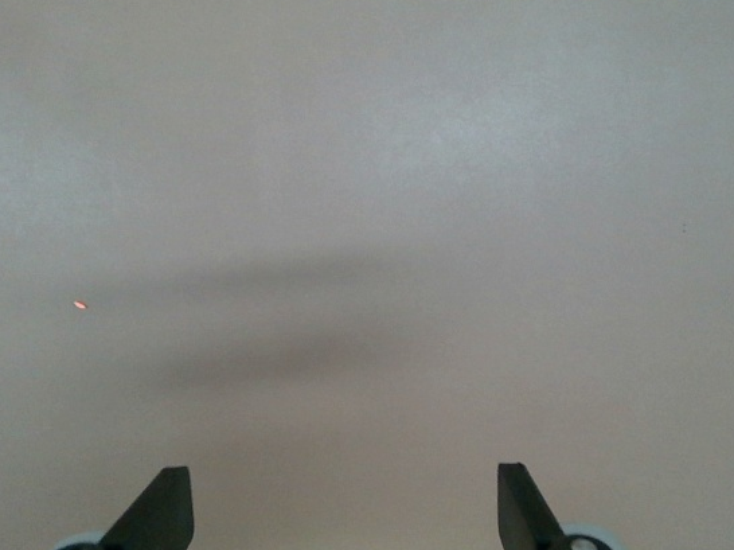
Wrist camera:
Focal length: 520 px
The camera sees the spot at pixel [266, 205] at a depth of 58.9 cm.
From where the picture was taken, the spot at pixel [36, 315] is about 62.5 cm away.
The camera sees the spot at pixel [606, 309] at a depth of 59.0 cm.
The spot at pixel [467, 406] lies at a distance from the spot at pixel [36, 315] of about 52.6 cm.
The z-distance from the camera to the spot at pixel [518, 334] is 60.1 cm.
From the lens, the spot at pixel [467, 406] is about 62.0 cm away.
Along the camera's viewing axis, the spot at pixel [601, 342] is 59.7 cm out.
